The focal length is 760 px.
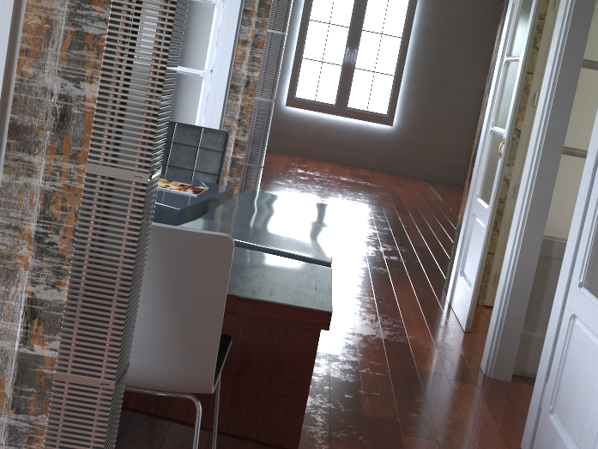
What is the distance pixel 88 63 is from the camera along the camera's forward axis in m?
1.37

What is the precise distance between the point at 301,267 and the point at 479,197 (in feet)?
7.64

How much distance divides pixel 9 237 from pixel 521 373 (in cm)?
302

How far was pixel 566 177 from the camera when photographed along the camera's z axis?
12.0 ft

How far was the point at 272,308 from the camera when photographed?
221 cm

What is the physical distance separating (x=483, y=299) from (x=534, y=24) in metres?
1.87

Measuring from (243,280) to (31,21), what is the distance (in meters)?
1.17

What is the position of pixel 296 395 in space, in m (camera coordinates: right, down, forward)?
(-0.01, 0.59, 2.72)

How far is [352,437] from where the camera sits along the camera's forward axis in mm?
2936

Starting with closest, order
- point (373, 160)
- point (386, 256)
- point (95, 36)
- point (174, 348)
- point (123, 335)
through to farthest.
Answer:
point (95, 36)
point (123, 335)
point (174, 348)
point (386, 256)
point (373, 160)

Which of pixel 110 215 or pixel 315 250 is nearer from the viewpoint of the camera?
pixel 110 215

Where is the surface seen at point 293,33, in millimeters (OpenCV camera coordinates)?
(-78, -2745, 10757)

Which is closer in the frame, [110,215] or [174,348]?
[110,215]

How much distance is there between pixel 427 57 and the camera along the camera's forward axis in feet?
35.3

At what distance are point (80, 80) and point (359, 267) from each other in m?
4.17

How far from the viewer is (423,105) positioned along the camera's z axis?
10895mm

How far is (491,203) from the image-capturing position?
14.0ft

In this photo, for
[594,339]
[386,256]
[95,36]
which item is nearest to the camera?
[95,36]

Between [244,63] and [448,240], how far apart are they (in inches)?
126

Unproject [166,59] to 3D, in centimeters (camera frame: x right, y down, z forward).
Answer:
(-23, -29, 134)

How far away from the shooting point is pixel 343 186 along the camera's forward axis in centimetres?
897

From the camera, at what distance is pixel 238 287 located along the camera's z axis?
2285 mm

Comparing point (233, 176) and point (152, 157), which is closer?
point (152, 157)
